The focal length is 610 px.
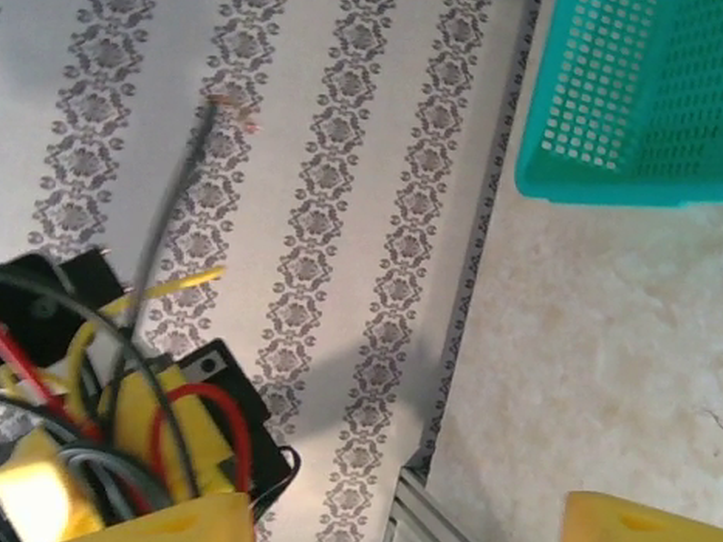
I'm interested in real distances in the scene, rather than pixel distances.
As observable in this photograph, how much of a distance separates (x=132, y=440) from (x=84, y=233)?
22.73 inches

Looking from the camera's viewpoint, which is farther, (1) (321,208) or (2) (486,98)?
(2) (486,98)

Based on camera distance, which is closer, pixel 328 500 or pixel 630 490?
pixel 630 490

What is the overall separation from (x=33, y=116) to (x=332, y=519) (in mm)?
609

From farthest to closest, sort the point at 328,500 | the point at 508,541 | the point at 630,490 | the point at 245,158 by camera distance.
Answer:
the point at 328,500 > the point at 245,158 > the point at 508,541 > the point at 630,490

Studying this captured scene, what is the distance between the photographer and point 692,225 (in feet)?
1.608

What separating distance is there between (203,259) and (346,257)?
0.178 m

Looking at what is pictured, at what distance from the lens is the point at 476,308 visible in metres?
0.769

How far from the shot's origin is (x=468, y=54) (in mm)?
829

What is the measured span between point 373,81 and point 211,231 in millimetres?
279

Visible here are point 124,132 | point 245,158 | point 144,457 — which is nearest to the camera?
point 144,457

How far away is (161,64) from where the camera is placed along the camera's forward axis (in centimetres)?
69.7

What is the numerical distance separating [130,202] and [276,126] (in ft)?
0.622

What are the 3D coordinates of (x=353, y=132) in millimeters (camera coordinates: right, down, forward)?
(-9, -176, 784)

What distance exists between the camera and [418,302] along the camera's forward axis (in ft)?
2.761

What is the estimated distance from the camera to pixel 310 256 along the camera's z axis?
0.781 metres

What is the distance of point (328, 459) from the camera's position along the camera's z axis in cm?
81.8

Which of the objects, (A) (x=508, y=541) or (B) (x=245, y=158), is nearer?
(A) (x=508, y=541)

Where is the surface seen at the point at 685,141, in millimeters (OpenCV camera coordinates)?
(279, -112, 509)

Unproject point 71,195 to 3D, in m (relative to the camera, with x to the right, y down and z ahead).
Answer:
(-0.311, -0.080, 0.679)

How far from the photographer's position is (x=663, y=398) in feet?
1.571

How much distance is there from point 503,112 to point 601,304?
38.8 centimetres

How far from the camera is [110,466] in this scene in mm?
157
